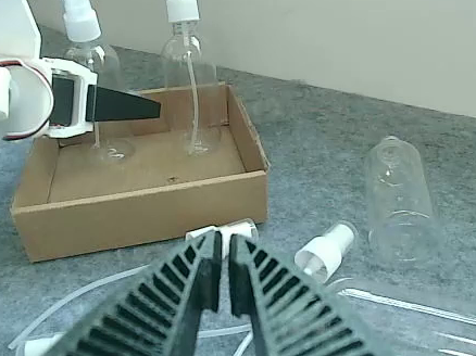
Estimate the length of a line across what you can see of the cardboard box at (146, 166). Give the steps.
True size ≈ 15.6 cm
Edge pixels: (16, 189), (261, 147)
Size in pixels = √((261 - 16)² + (189 - 147)²) = 249 px
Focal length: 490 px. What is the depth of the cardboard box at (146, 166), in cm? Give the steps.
Depth = focal length · true size / size in pixels = 490 · 15.6 / 249 = 30.7 cm
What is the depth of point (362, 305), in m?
0.266
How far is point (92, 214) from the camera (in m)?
0.289
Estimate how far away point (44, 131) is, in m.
0.288
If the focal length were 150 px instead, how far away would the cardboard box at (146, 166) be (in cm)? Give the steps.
Depth = focal length · true size / size in pixels = 150 · 15.6 / 249 = 9.4 cm
